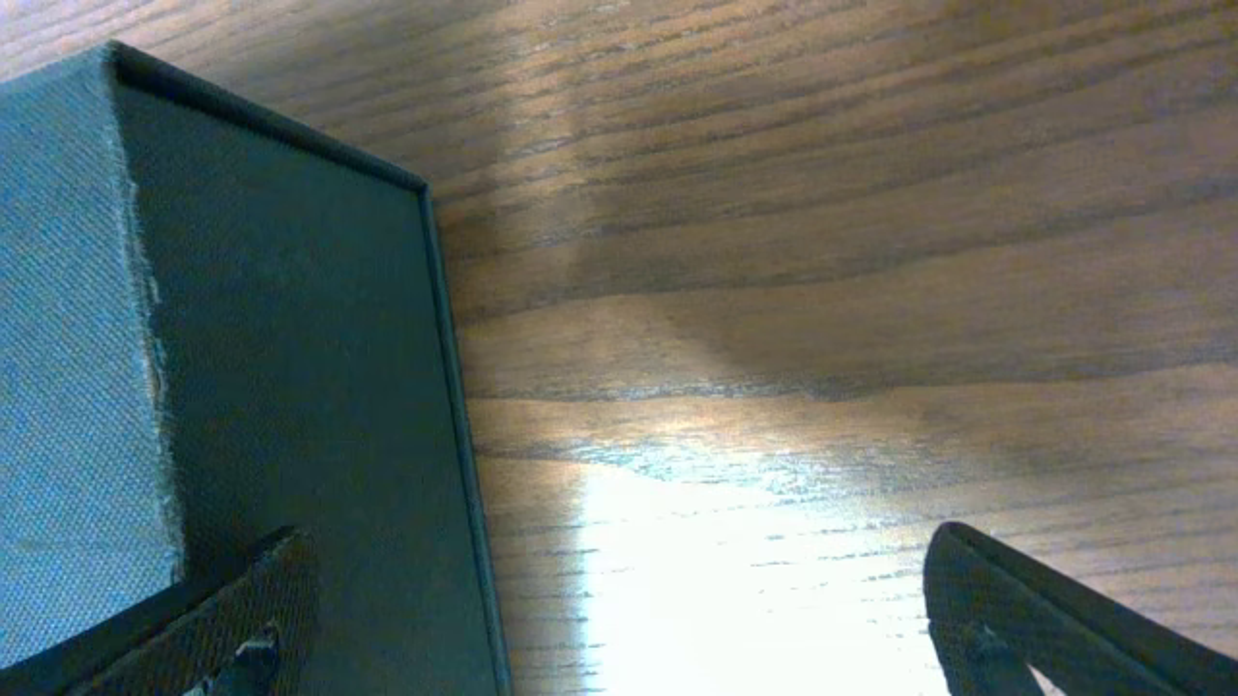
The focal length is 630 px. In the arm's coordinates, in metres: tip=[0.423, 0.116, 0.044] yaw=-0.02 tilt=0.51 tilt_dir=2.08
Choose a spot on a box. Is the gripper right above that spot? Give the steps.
Box: at (235, 403)
Spot straight below the gripper: (673, 499)
Gap right in the picture ≈ -0.055 m
Gap up in the picture ≈ 0.025 m
Picture right, in the arm's axes = (cos(yaw), sin(yaw)) = (cos(-0.02), sin(-0.02)) = (1.000, -0.020)
Picture up, in the arm's axes = (-sin(yaw), cos(yaw)) = (0.020, 1.000)
Move = gap right * picture right + gap up * picture up = -0.055 * (1.000, -0.020) + 0.025 * (0.020, 1.000) = (-0.054, 0.026) m
Goal = tip + move = (0.423, 0.116) + (-0.054, 0.026) = (0.369, 0.142) m
Distance to move = sqrt((-0.054)^2 + 0.026^2) = 0.060 m
Lined up (within 0.02 m)? 0.060 >= 0.02, so no
